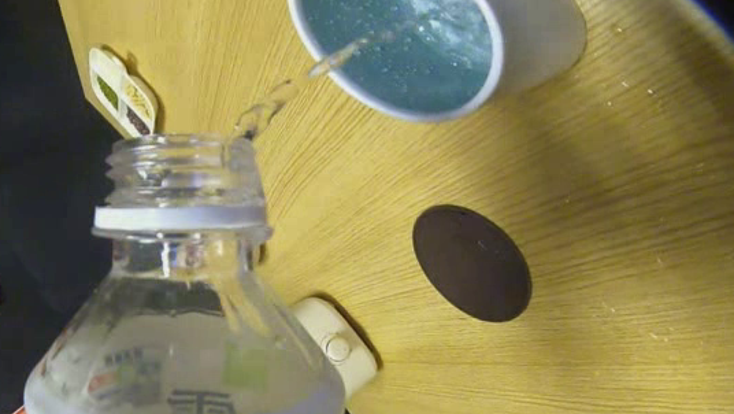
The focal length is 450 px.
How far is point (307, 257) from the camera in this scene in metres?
0.481

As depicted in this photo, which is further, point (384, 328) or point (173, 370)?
point (384, 328)

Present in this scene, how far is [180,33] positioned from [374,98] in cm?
30.3

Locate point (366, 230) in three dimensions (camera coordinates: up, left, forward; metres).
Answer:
(-0.023, 0.001, 0.389)

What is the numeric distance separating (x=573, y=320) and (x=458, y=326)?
0.119m

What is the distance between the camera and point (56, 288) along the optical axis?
0.599m

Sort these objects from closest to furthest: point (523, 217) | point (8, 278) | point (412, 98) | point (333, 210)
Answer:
point (412, 98) < point (523, 217) < point (333, 210) < point (8, 278)

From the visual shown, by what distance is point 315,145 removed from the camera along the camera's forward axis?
1.205 ft

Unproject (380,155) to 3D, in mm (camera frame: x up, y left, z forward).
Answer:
(42, -11, 325)

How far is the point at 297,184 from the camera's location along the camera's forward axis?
1.366 feet

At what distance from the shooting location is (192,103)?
443mm

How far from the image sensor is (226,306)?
0.073 meters

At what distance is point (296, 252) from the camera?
0.493 metres

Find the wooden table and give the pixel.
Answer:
(642, 399)

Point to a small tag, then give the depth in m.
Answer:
[122, 92], 0.520 m

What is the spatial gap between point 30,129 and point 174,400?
0.909 metres

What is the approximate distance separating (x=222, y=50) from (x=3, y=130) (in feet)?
2.151

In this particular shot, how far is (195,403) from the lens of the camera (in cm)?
5.7

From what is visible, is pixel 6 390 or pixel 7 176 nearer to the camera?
pixel 6 390
